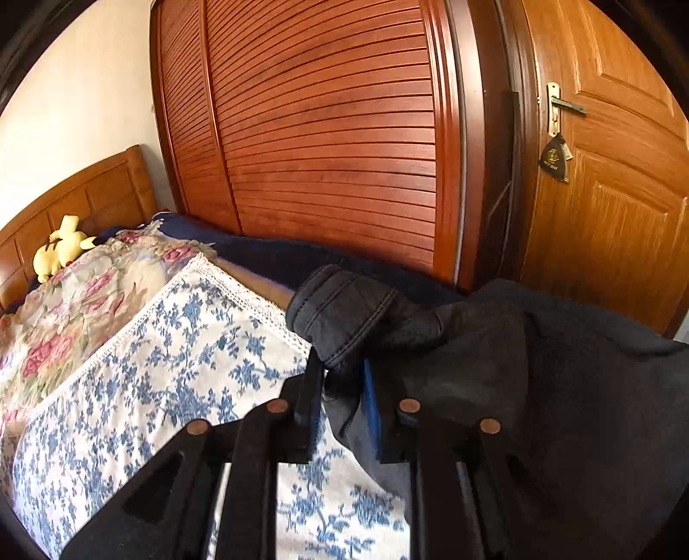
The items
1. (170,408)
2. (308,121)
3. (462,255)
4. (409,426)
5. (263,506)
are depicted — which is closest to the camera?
(263,506)

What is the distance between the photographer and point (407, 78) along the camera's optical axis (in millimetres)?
279

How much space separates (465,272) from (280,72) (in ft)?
1.709

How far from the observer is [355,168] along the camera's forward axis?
0.425 metres

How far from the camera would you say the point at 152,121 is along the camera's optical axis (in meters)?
1.140

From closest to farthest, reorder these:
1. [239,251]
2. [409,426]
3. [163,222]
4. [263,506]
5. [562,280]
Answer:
[263,506]
[409,426]
[239,251]
[562,280]
[163,222]

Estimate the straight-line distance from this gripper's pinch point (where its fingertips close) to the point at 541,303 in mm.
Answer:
226

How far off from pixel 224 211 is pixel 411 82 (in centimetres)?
78.8

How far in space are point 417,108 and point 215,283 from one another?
1.467ft

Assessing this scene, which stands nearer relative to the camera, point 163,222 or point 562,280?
point 562,280

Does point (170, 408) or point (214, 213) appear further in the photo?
point (214, 213)

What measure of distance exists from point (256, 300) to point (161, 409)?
23.0 cm

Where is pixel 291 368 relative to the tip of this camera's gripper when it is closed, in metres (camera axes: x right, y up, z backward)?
(-0.061, -0.064, -0.175)

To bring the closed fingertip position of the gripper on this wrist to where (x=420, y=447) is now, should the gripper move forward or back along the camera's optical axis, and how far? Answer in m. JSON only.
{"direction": "back", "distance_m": 0.073}

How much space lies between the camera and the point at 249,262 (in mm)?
502

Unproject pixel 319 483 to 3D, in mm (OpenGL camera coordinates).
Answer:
(-22, -186, -198)

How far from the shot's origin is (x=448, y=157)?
1.000ft

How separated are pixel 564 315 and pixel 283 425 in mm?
266

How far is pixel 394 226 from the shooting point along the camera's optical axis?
0.439 metres

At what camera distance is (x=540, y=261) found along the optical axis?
2.395 ft

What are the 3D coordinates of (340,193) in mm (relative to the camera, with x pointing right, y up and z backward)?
(-4, 175, -476)

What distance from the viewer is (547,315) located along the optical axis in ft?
0.647

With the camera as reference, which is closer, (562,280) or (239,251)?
(239,251)

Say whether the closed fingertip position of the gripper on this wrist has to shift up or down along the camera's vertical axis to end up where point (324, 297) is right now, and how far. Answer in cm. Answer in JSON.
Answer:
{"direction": "up", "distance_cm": 3.0}

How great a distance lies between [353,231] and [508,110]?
491 millimetres

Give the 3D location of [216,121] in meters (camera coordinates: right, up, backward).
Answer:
(-0.377, 0.494, -0.616)

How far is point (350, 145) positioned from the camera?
15.96 inches
